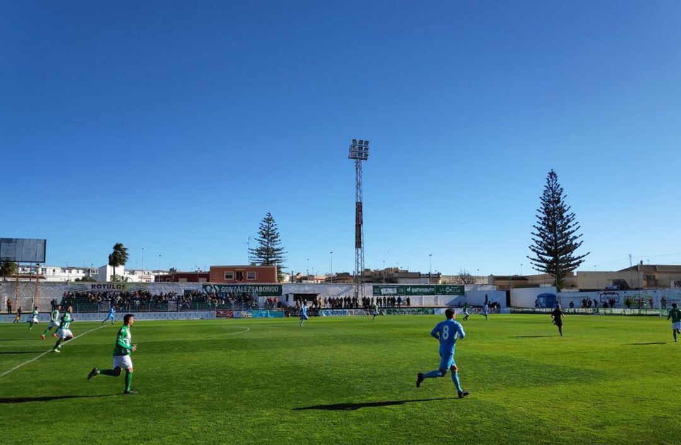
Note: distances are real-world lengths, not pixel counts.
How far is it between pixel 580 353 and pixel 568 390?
7.99 metres

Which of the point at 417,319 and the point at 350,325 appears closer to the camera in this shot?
the point at 350,325

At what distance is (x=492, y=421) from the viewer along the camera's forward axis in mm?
9336

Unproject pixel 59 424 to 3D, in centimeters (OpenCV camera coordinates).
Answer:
(-539, 388, 944)

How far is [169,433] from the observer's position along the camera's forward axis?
8750mm

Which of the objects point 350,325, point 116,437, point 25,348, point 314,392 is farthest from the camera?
point 350,325

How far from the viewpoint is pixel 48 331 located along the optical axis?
33562 millimetres

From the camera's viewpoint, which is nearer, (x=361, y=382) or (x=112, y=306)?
(x=361, y=382)

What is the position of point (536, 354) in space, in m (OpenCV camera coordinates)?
(7.59, 5.11, 19.02)

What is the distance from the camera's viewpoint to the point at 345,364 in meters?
16.9

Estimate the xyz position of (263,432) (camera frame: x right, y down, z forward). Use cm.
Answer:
(-137, 376, 881)

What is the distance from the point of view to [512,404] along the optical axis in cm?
1069

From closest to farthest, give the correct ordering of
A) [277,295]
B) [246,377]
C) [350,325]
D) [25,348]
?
1. [246,377]
2. [25,348]
3. [350,325]
4. [277,295]

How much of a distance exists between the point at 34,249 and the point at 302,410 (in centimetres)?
6314

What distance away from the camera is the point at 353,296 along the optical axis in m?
77.6

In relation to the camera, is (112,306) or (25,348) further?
(112,306)

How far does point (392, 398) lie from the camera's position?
37.9ft

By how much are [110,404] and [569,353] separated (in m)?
16.2

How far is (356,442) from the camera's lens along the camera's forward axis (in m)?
8.16

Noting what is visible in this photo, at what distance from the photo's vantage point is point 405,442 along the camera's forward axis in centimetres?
812

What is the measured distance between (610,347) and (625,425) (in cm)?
1362

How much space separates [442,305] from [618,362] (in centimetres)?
6387

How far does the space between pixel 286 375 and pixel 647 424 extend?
9.29m
